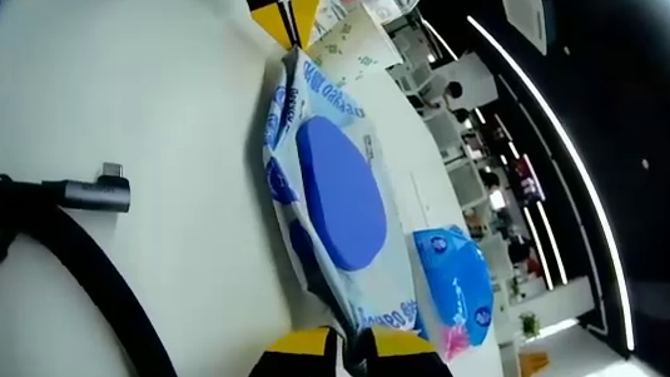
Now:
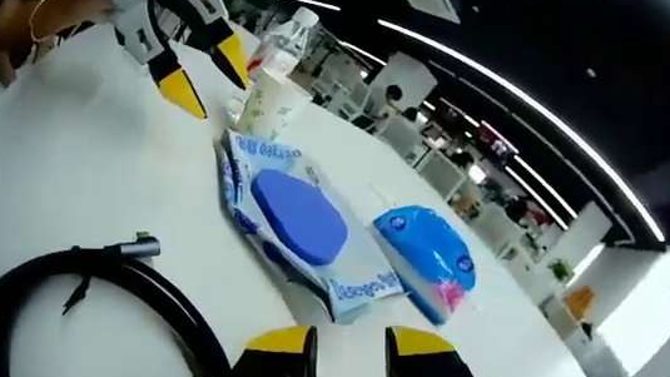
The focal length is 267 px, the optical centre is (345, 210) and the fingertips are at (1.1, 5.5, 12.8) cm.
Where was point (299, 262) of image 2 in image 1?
[327, 261]
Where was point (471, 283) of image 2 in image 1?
[479, 340]
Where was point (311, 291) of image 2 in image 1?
[329, 308]
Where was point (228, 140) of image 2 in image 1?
[294, 61]
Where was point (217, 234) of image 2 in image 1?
[230, 194]
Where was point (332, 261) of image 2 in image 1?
[362, 269]
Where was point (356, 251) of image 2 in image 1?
[388, 264]
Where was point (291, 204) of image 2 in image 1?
[336, 175]
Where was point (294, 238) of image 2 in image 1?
[329, 224]
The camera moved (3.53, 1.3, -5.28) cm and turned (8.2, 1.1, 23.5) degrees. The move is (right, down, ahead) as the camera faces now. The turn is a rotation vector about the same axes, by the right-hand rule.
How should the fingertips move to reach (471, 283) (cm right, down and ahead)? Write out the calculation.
In image 1: (479, 340)
Lens distortion: too large to triangulate
Estimated depth ≈ 26.5 cm
Right of the camera ≈ 13.9 cm
Down from the camera ≈ 8.0 cm
From the fingertips = (right, down, depth) - fingertips = (13.9, 8.0, 26.5) - (1.1, 5.5, 12.8) = (12.8, 2.5, 13.7) cm
Between the fingers? no
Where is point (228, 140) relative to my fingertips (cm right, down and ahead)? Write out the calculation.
In image 1: (294, 61)
Lens distortion: too large to triangulate
Estimated depth ≈ 23.3 cm
Right of the camera ≈ -11.3 cm
Down from the camera ≈ -6.7 cm
From the fingertips = (right, down, depth) - fingertips = (-11.3, -6.7, 23.3) - (1.1, 5.5, 12.8) = (-12.4, -12.2, 10.5) cm
Between the fingers? no
